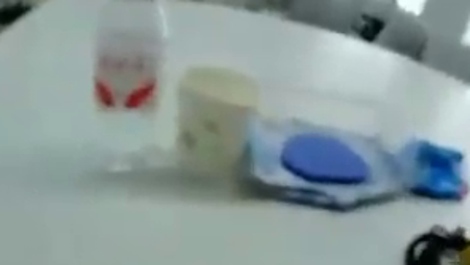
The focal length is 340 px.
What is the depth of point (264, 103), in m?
0.450
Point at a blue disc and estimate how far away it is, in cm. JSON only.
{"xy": [316, 157], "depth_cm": 34.1}
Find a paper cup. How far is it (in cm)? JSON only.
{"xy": [218, 99], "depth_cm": 24.6}
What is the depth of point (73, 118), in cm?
32.8
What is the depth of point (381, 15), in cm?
232.7
